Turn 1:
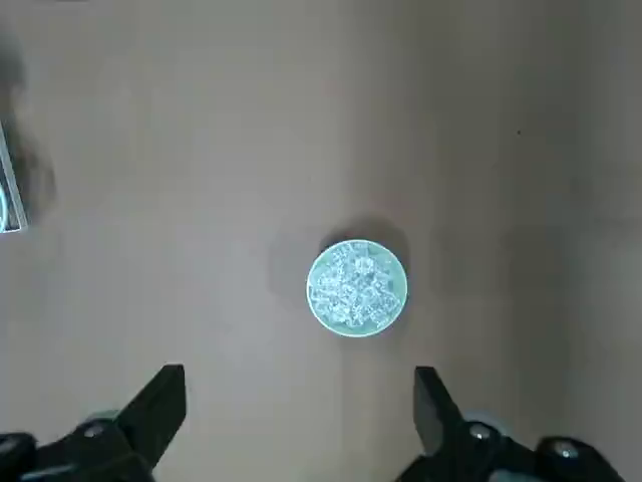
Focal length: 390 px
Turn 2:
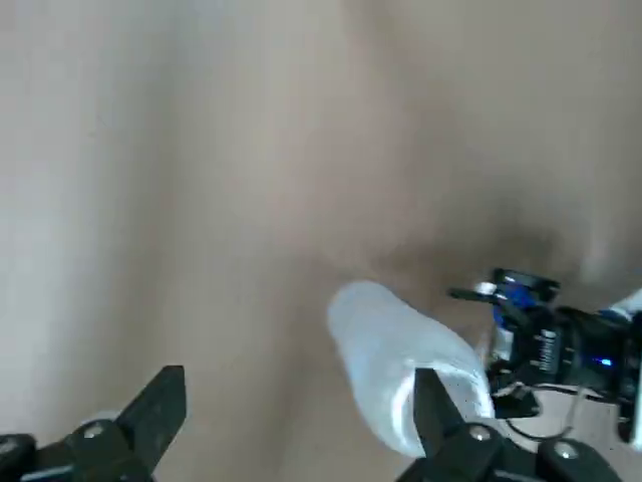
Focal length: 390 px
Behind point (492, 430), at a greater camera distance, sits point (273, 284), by 36.2 cm.
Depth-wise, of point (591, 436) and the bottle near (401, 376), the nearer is the bottle near (401, 376).
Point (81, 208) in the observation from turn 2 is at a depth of 43.3 cm.
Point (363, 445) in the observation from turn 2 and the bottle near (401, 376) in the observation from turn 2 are 28.3 cm apart.
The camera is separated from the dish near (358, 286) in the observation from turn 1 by 53.3 cm.
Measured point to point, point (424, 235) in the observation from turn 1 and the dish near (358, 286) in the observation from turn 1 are 12.5 cm apart.
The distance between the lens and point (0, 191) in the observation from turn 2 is 42.4 cm.
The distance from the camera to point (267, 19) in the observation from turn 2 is 43.9 cm.
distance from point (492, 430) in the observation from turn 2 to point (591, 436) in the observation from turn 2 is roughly 55.7 cm
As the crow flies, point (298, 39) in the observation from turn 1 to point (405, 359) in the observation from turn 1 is 48.4 cm.
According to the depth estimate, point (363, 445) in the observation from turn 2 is 47.8 cm from the camera.
